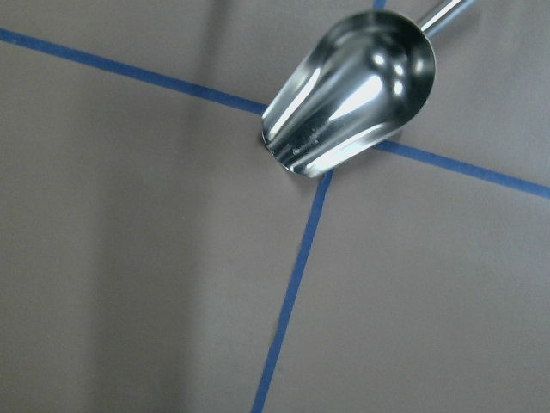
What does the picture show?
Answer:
A shiny metal scoop lies on a grey surface marked with crossing blue lines.
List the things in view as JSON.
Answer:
["metal scoop", "blue lines", "grey surface"]
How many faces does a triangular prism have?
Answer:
A triangular prism has five faces.
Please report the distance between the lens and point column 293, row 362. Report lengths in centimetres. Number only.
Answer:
37.1
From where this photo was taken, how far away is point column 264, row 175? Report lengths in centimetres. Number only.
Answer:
35.3
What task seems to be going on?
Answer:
Possibly picking up a scoop
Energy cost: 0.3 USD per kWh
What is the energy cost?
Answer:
The energy cost is 0.3 USD per kWh.
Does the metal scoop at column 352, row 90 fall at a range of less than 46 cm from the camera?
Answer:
yes
